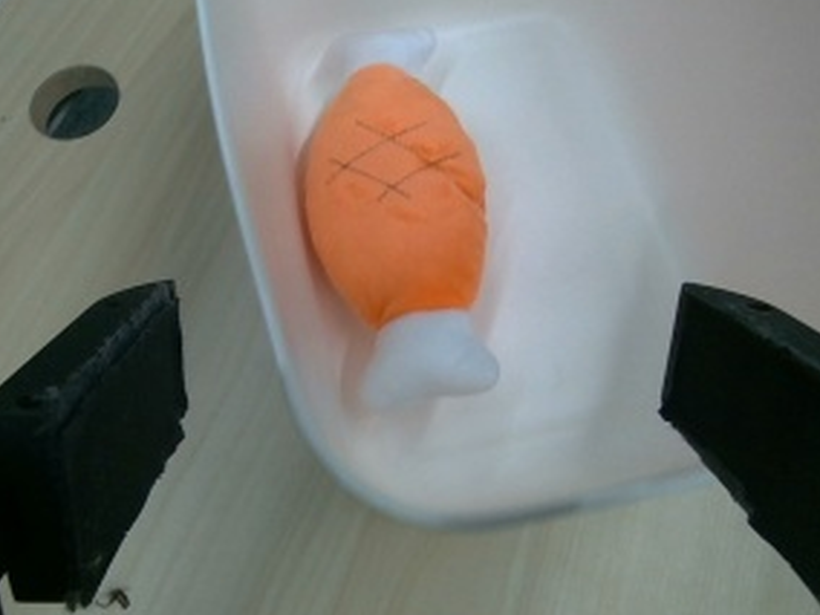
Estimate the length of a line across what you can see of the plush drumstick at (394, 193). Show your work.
True size ~ 13.6 cm
Opposite edges: (378, 64), (420, 396)
Apparent size = sqrt((420 - 378)**2 + (396 - 64)**2) = 335 px
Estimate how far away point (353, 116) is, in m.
0.247
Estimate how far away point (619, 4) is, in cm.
29.0
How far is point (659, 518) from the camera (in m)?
0.252
